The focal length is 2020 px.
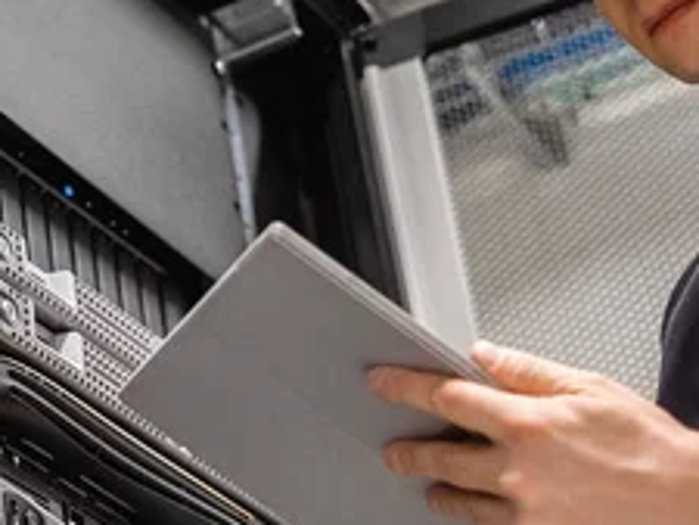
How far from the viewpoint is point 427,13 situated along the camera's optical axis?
1.87 metres

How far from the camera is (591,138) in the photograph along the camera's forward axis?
1.75 meters

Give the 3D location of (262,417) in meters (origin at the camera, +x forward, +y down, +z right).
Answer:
(0.97, 0.07, -0.04)

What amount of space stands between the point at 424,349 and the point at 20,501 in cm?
40

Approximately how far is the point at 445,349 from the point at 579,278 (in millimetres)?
826

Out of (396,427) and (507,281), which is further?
(507,281)

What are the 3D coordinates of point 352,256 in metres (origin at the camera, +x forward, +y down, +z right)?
(1.82, -0.01, 0.00)

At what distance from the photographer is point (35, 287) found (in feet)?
4.33

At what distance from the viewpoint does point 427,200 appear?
5.95ft

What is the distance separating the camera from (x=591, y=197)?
1737 mm

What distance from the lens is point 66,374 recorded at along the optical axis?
1.29m

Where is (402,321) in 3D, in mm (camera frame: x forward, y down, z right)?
(897, 26, 23)

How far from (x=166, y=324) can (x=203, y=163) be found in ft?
0.55

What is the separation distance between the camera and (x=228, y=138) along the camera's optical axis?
182 cm

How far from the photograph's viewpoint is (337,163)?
1858mm

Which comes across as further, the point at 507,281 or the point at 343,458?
the point at 507,281

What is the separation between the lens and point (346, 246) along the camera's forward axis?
1.82 m

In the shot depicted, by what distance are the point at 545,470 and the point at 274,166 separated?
1.01m

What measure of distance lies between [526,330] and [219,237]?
0.90ft

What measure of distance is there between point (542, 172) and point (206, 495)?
489 millimetres
